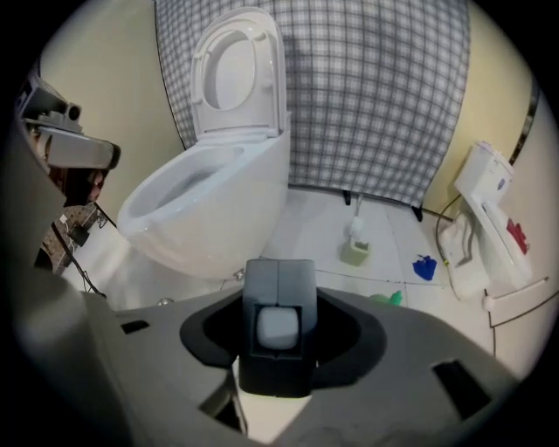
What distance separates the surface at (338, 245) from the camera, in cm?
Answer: It's roughly 58.5 cm from the lens.
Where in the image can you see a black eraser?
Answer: I can't tell, because I don't see any black eraser.
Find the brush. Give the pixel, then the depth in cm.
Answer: (355, 249), 46.3 cm
